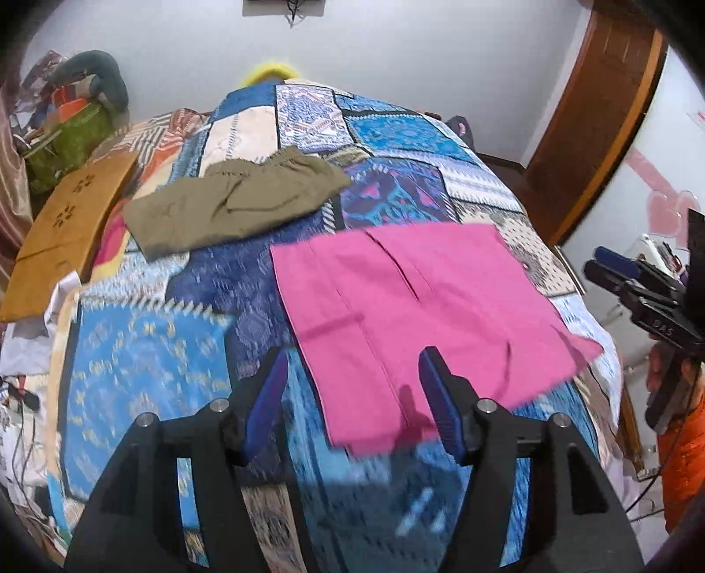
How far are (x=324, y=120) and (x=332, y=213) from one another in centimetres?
38.6

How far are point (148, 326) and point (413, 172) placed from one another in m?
0.419

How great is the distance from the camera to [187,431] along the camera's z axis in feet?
0.200

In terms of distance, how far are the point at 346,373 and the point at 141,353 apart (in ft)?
0.622

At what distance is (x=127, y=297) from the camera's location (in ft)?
0.652

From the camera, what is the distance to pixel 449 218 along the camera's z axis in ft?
1.291

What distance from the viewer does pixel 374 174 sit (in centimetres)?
37.0

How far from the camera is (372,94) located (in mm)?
1328

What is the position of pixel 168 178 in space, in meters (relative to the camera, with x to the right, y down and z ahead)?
(-0.383, -0.218, 0.435)

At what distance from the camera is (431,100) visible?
4.640 ft

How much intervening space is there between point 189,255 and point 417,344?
0.288m

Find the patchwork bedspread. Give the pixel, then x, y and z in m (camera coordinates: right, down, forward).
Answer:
(146, 352), at (-0.188, 0.062, 0.186)

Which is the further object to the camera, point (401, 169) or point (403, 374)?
point (401, 169)

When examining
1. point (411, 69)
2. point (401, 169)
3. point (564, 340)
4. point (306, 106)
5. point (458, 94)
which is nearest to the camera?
point (564, 340)

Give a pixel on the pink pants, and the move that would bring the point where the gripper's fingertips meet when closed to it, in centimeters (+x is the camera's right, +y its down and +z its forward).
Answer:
(409, 308), offset (4.4, -1.6, 7.6)

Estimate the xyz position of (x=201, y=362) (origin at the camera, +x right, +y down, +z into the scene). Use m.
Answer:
(-0.138, 0.072, 0.211)

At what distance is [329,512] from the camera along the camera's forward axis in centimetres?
11.6

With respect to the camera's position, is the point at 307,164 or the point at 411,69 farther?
the point at 411,69

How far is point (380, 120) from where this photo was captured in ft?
1.937
